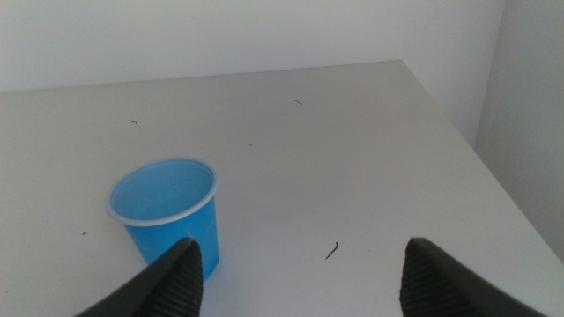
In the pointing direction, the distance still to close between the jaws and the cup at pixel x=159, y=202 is 165 millimetres.
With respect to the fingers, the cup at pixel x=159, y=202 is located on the left.
